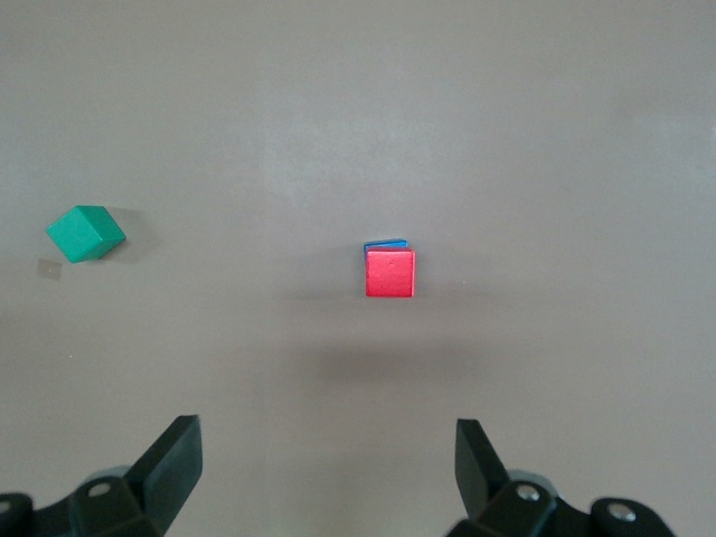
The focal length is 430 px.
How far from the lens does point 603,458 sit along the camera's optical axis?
1.881 ft

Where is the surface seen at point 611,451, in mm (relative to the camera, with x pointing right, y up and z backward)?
(334, -242, -572)

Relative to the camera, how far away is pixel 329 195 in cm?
53.1

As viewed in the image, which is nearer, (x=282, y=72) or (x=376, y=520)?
(x=282, y=72)

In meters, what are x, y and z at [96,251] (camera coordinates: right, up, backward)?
(-0.316, 0.023, -0.513)

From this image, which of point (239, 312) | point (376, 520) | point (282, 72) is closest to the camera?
point (282, 72)

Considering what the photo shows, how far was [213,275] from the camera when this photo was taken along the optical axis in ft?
1.792

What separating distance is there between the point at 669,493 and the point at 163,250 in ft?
2.431

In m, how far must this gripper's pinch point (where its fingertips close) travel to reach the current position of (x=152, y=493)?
0.066

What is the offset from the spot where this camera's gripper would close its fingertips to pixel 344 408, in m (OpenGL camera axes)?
(-0.012, -0.122, -0.405)

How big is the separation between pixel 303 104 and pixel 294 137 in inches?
1.55

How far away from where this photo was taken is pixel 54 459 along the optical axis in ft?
1.917

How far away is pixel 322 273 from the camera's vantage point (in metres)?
0.544

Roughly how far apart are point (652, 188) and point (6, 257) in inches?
32.03

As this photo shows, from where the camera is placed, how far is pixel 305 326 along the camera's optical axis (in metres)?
0.554

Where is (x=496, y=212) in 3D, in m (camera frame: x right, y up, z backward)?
(0.166, 0.072, -0.531)

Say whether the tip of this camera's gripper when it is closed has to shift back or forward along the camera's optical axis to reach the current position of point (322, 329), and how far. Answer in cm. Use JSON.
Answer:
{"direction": "forward", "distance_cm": 39.0}

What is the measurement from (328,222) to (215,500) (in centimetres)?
41.2

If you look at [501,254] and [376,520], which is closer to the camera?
[501,254]

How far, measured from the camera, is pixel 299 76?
1.679 feet

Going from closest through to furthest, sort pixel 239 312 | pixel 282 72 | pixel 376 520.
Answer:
pixel 282 72 < pixel 239 312 < pixel 376 520

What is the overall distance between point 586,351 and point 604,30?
1.275 ft

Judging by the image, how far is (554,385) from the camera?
1.839 feet

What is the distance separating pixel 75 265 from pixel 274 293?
10.12 inches

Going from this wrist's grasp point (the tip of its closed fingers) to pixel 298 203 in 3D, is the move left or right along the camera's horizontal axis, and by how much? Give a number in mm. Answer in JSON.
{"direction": "left", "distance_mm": 66}

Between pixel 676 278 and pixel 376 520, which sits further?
pixel 376 520

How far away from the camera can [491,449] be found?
12.4cm
